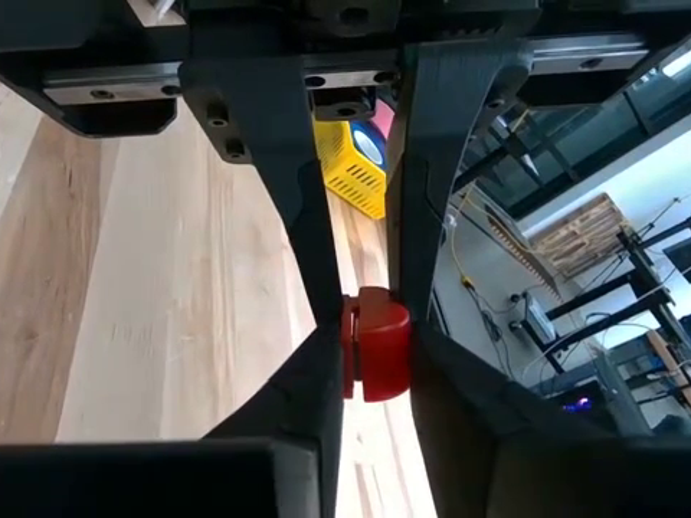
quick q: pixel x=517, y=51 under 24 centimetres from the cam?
Yep.
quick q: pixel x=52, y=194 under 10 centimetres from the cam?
Nope.
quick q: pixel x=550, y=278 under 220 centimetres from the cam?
Nope.
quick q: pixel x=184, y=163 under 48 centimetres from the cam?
Yep.
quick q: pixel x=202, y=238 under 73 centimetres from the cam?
Yep.
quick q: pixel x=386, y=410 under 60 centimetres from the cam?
Yep.
